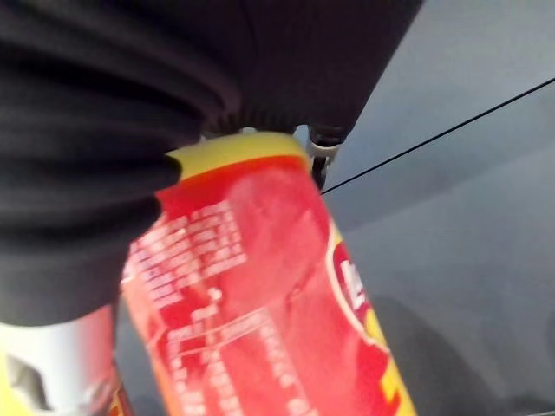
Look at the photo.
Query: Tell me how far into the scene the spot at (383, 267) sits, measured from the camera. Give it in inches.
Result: The spot at (383, 267) sits about 9.8 in away.
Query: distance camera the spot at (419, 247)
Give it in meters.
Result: Roughly 0.234 m.
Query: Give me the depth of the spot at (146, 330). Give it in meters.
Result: Around 0.084 m.
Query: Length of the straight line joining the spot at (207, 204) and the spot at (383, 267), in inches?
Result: That's roughly 8.3 in.
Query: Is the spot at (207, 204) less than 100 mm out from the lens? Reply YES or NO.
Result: YES.
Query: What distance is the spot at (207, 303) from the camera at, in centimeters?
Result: 8.2 cm.
